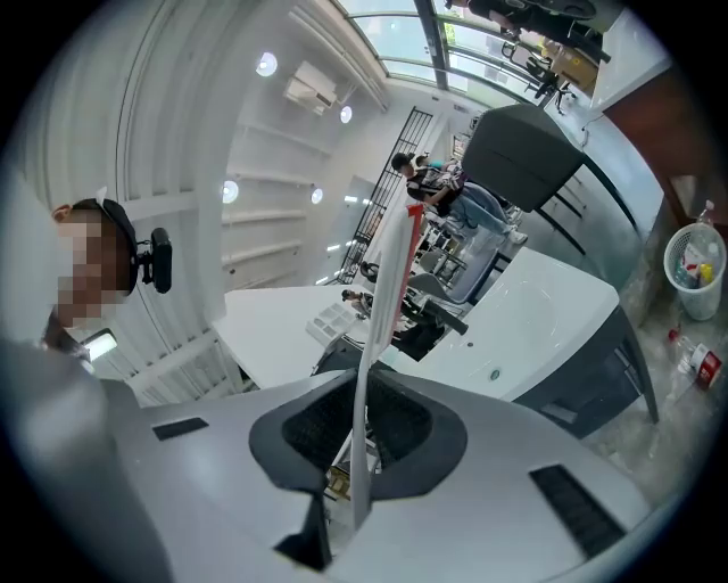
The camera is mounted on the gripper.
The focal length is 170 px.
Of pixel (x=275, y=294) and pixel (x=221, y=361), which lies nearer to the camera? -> Pixel (x=221, y=361).
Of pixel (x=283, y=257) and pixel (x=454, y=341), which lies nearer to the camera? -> Pixel (x=454, y=341).
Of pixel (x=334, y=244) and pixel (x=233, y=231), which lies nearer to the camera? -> Pixel (x=233, y=231).
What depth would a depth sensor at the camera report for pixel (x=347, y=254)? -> I'd say 6.88 m.
